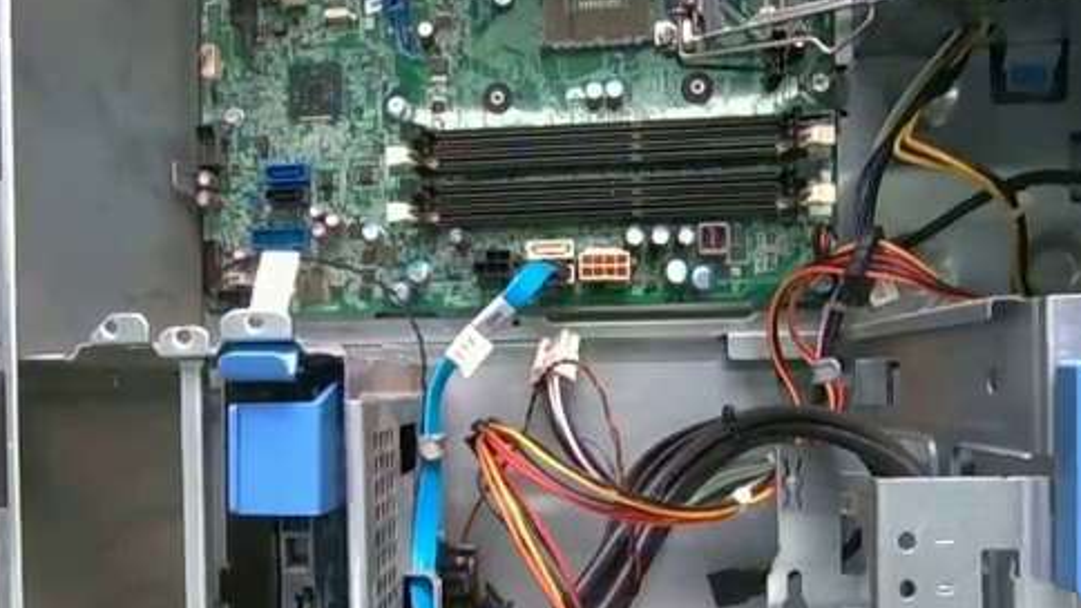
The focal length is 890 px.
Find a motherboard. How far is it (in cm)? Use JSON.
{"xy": [488, 54], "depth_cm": 33.9}
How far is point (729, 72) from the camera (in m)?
0.328
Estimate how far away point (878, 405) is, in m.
0.285
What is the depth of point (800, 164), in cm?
30.7
